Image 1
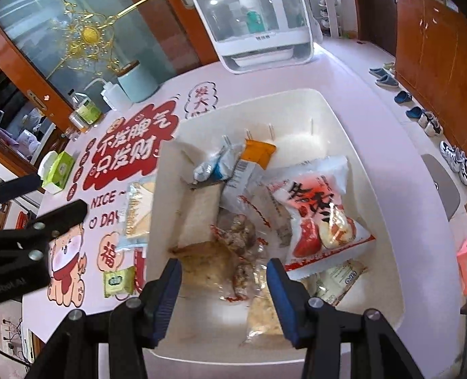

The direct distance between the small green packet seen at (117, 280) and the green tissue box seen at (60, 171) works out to 52cm.
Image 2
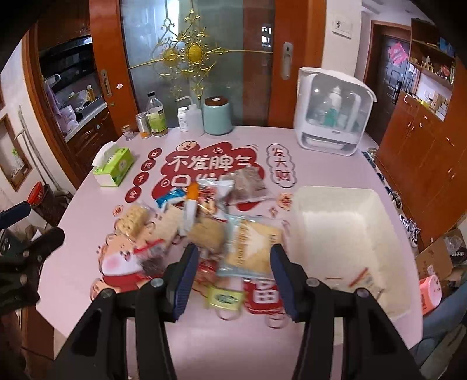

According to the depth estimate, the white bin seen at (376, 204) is 35cm from the camera.
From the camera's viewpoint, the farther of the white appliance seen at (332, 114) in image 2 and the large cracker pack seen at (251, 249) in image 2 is the white appliance.
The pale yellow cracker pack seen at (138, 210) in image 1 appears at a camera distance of 32cm.
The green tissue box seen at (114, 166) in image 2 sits 47cm from the camera.
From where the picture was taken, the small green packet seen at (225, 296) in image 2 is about 29cm away.
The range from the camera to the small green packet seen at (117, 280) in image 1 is 27cm.
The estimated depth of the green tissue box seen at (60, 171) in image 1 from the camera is 52cm.
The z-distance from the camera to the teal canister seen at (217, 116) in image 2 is 60cm.
